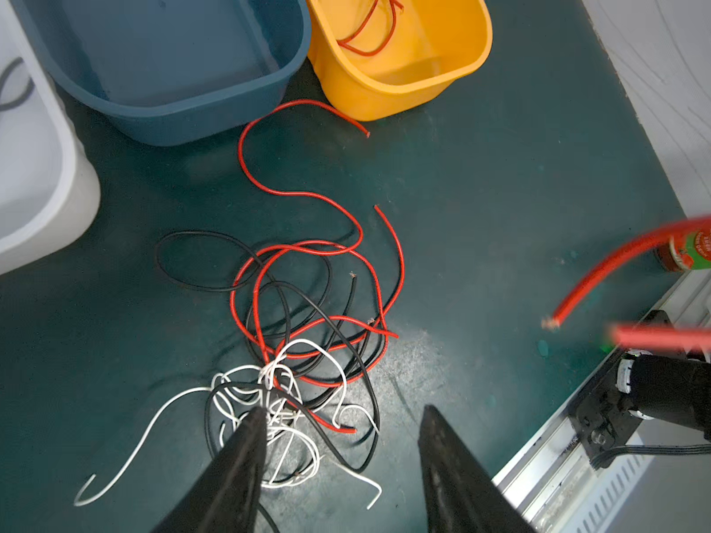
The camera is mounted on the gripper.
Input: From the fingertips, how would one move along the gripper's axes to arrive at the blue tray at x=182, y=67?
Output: The arm brings its fingertips to the blue tray at x=182, y=67 by translating the gripper 12.7 cm left, 10.7 cm up and 22.5 cm forward.
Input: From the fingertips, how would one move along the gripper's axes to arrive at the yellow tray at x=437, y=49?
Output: The arm brings its fingertips to the yellow tray at x=437, y=49 by translating the gripper 10.6 cm right, 12.9 cm up and 31.4 cm forward.
